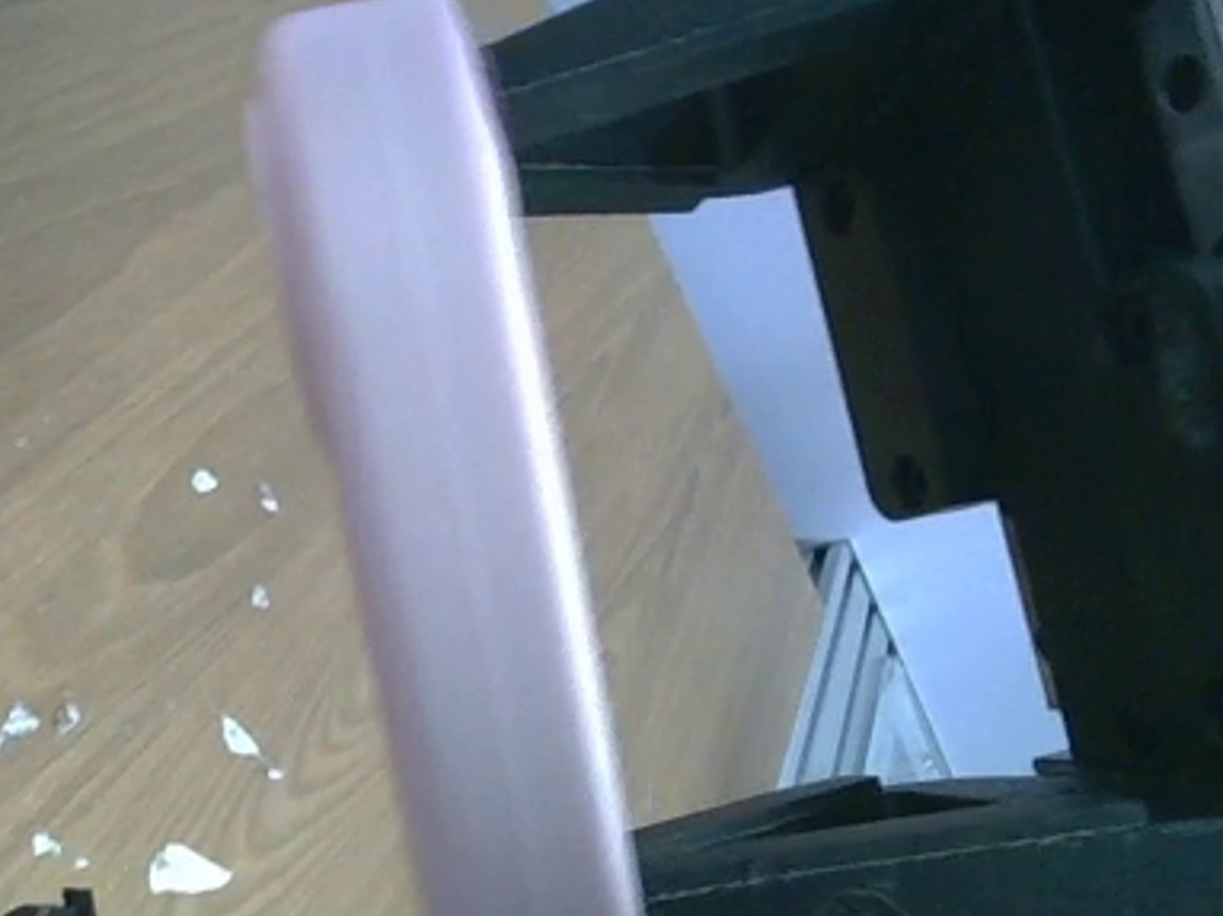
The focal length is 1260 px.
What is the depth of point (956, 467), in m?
0.163
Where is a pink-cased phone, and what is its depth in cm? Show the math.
Position in the image: (384, 170)
Opposite edges: (366, 615), (581, 569)
Size in the image = √((581 - 366)² + (615 - 569)²) = 220 px
Physical size ≈ 1.1 cm
Depth = focal length × physical size / size in the image = 1260 × 1.1 / 220 = 6.3 cm
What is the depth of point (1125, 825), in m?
0.117
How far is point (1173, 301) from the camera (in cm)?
12.5
